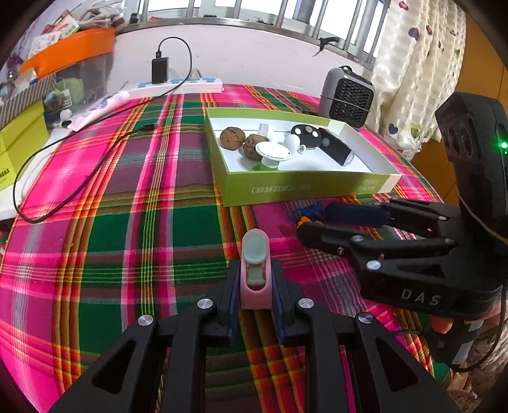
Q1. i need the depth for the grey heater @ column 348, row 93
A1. around 29.7 cm

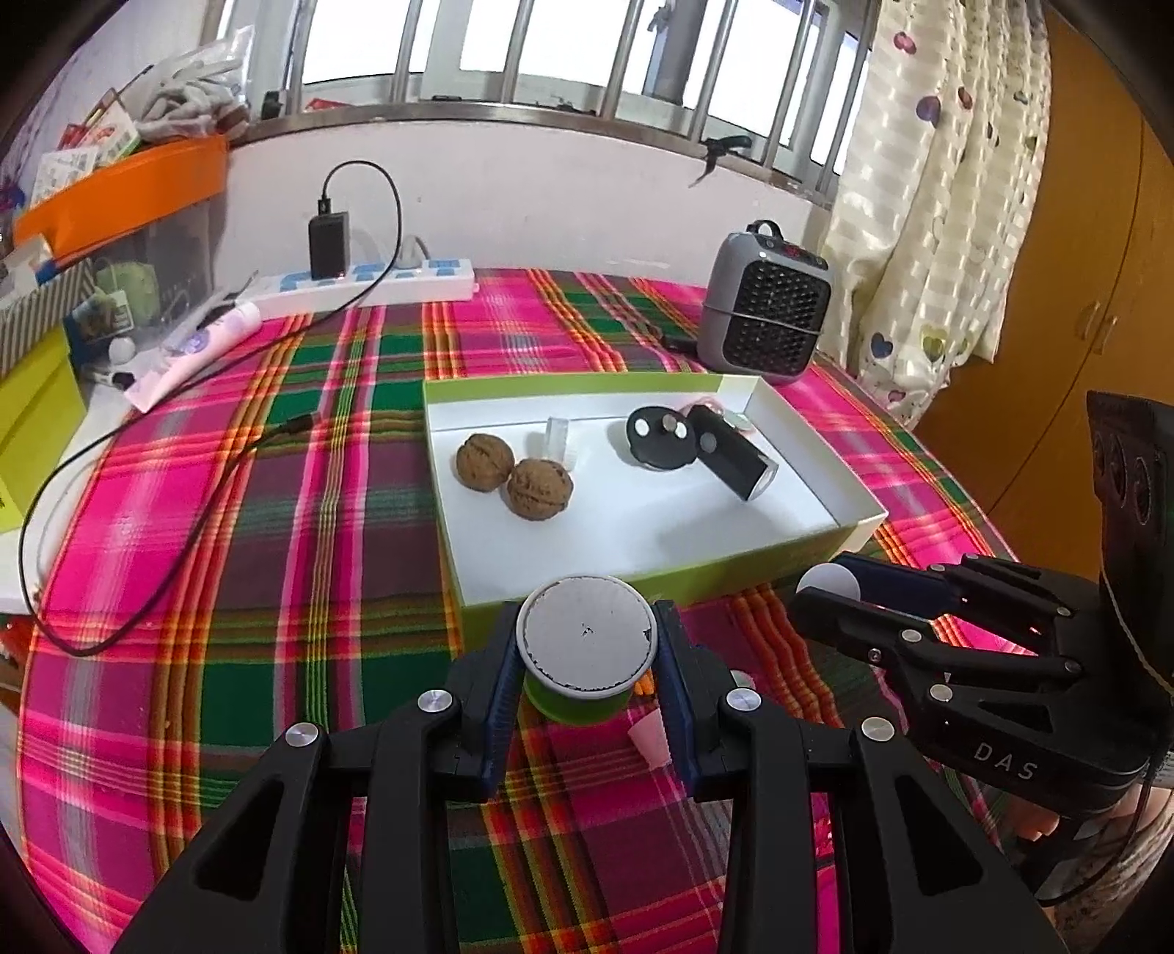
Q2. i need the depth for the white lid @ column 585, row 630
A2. around 10.4 cm

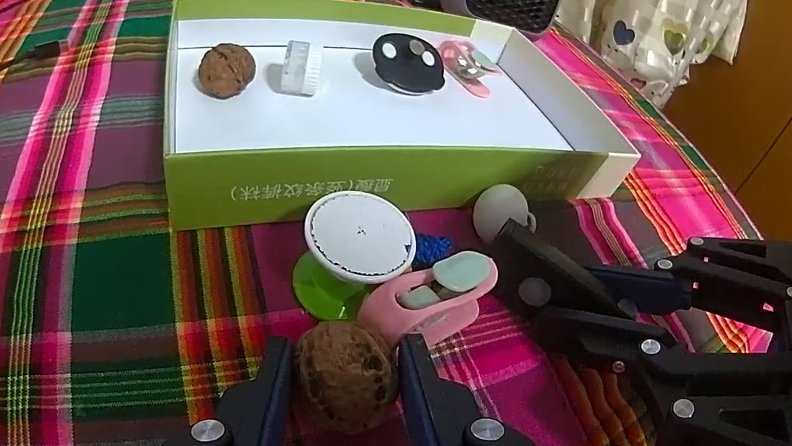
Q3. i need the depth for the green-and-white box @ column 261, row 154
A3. around 13.0 cm

